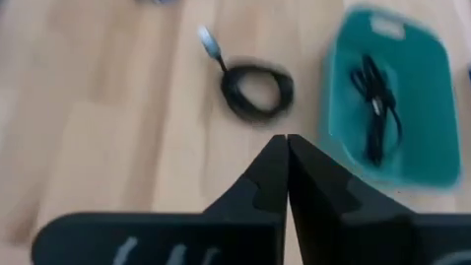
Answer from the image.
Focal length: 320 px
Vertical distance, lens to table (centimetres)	33
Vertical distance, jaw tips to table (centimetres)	23
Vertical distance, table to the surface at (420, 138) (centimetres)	3
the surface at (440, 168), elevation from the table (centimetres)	5
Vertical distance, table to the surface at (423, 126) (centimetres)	3
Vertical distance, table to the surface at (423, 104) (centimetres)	3
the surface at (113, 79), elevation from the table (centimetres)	0
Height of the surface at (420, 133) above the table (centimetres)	3
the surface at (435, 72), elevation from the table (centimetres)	6
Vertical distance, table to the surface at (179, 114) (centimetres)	0
